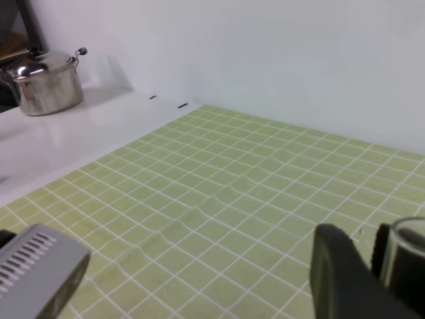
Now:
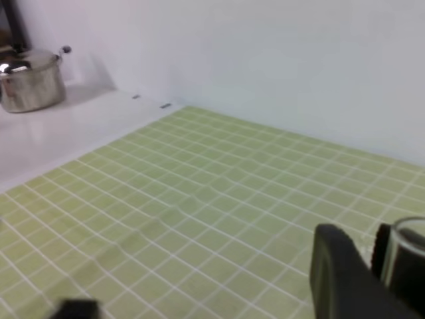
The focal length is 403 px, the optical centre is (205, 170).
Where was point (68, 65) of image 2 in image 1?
[85, 67]
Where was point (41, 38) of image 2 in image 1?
[57, 41]
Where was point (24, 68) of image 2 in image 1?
[42, 70]
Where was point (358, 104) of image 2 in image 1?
[384, 99]
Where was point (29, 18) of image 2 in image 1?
[45, 21]
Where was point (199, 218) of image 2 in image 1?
[221, 220]
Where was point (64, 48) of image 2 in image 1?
[80, 50]
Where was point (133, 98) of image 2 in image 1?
[150, 98]
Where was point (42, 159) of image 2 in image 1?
[61, 162]
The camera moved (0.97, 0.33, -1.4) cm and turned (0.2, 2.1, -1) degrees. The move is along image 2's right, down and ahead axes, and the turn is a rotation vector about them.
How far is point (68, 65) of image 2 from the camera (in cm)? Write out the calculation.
In image 1: (85, 67)
Lens distortion: small
Corrected for the turn = (85, 67) rotated by (-0.2, -2.1, 1) degrees = (71, 65)
Disparity in x = 71 − 68 = 3 px, too small to triangulate
Depth ≈ 143.1 cm
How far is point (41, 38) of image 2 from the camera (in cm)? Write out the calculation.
In image 1: (57, 41)
Lens distortion: small
Corrected for the turn = (57, 41) rotated by (-0.2, -2.1, 1) degrees = (42, 38)
Disparity in x = 42 − 41 = 1 px, too small to triangulate
Depth ≈ 148.6 cm
